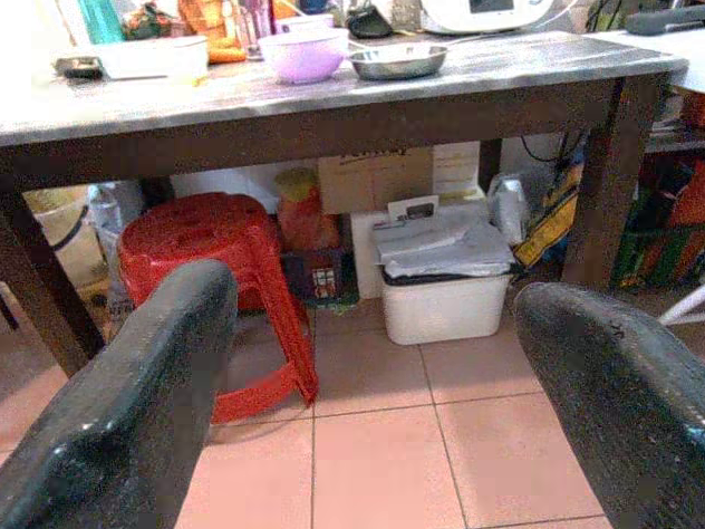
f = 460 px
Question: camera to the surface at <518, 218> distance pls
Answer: I'd estimate 1.157 m.

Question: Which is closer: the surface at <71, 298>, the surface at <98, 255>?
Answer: The surface at <71, 298>, by the look of it.

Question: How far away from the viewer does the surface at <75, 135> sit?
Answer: Maybe 0.607 m.

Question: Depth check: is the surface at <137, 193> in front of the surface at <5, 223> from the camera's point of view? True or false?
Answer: false

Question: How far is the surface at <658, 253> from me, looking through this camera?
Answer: Roughly 1.153 m from the viewpoint.

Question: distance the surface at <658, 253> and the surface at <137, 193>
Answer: ~1.421 m

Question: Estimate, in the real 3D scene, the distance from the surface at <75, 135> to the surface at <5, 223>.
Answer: Just about 0.241 m.

